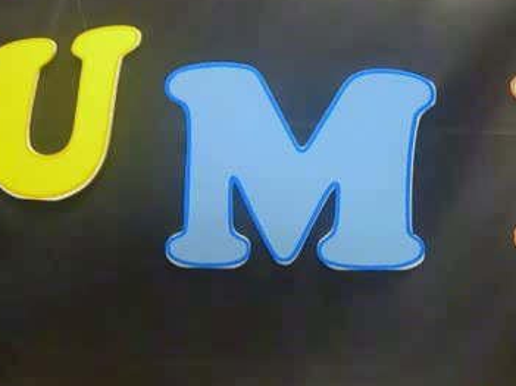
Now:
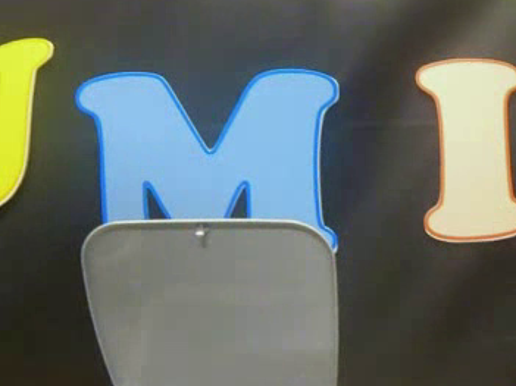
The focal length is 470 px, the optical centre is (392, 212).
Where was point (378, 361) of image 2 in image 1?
[458, 377]
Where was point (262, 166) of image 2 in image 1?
[354, 167]
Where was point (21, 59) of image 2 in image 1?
[107, 46]
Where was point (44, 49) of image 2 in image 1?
[132, 37]
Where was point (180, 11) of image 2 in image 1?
[273, 6]
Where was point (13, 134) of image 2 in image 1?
[95, 121]
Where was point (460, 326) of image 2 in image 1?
out of view
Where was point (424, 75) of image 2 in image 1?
out of view
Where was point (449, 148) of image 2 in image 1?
out of view
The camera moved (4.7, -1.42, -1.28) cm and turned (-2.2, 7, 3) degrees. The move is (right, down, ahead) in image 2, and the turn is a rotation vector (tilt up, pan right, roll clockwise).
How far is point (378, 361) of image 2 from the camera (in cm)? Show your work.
In image 1: (458, 377)
Lens distortion: too large to triangulate
Estimated depth ≈ 65.3 cm
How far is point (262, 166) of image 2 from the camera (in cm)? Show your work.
In image 1: (354, 167)
Lens distortion: too large to triangulate
Estimated depth ≈ 59.0 cm
